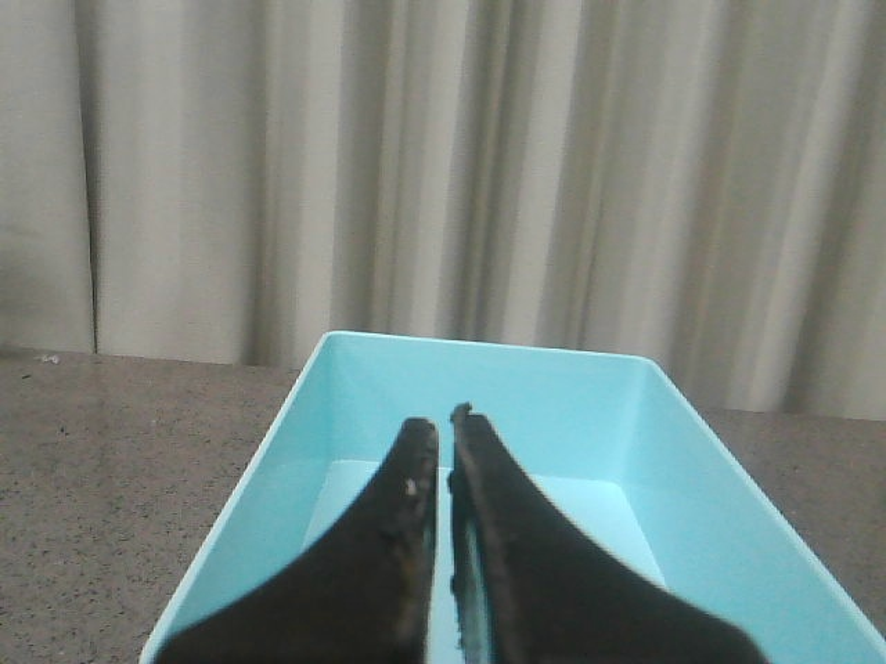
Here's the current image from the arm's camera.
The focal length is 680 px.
The straight-line distance between the gripper tips and the blue box at (346, 415) is 16 in.
